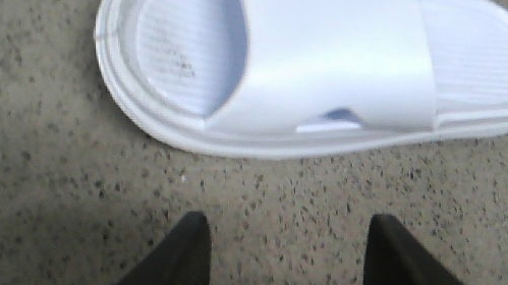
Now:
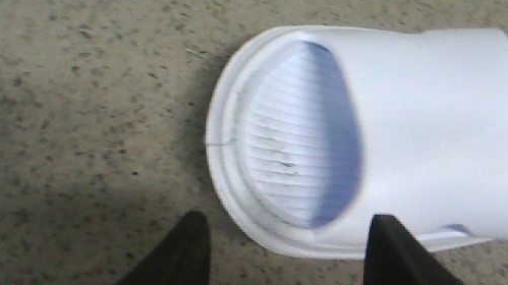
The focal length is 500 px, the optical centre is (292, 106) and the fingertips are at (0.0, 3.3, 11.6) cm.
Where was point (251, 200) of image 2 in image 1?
[137, 87]
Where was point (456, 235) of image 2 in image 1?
[350, 127]
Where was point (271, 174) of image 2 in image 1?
[164, 71]
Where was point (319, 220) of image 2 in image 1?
[211, 111]
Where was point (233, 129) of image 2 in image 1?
[119, 21]
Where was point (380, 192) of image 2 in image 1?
[263, 76]
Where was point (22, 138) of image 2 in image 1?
out of view
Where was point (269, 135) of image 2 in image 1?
[165, 37]
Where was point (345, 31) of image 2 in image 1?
out of view
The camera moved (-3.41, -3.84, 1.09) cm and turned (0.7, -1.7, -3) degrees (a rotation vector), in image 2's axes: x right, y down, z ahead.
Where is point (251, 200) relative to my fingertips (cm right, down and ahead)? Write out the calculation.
In image 1: (137, 87)
Lens distortion: small
Without the rotation = (137, 87) rotated by (-0.7, 1.7, 3) degrees = (154, 86)
Parallax in y = 86 − 200 = -114 px
Pixels from centre = 86 − 106 = -20 px
Depth = (focal length × move down − pixels from centre × move ahead) ÷ parallax = (500 × (-3.84) − (-20) × 1.09) ÷ (-114) = (-1920 − (-21.8)) ÷ (-114) = -1898.2 ÷ (-114) = 16.7 cm
Right of the camera = (x − centre x) × depth ÷ focal length = (251 − 292) × 16.7 ÷ 500 = -1.4 cm
Down from the camera = (y − centre y) × depth ÷ focal length = (200 − 106) × 16.7 ÷ 500 = 3.1 cm
From the fingertips = (right, down, depth) − fingertips = (-1.4, 3.1, 16.7) − (0.0, 3.3, 11.6) = (-1.4, -0.2, 5.1) cm
Is that point where the fingertips would close? no
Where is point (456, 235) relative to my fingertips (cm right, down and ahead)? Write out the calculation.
In image 1: (350, 127)
Lens distortion: small
Without the rotation = (350, 127) rotated by (-0.7, 1.7, 3) degrees = (364, 137)
Parallax in y = 137 − 235 = -98 px
Pixels from centre = 137 − 106 = 31 px
Depth = (focal length × move down − pixels from centre × move ahead) ÷ parallax = (500 × (-3.84) − 31 × 1.09) ÷ (-98) = (-1920 − 33.79) ÷ (-98) = -1953.79 ÷ (-98) = 19.9 cm
Right of the camera = (x − centre x) × depth ÷ focal length = (456 − 292) × 19.9 ÷ 500 = 6.5 cm
Down from the camera = (y − centre y) × depth ÷ focal length = (235 − 106) × 19.9 ÷ 500 = 5.1 cm
From the fingertips = (right, down, depth) − fingertips = (6.5, 5.1, 19.9) − (0.0, 3.3, 11.6) = (6.5, 1.8, 8.3) cm
Is that point where the fingertips would close? no
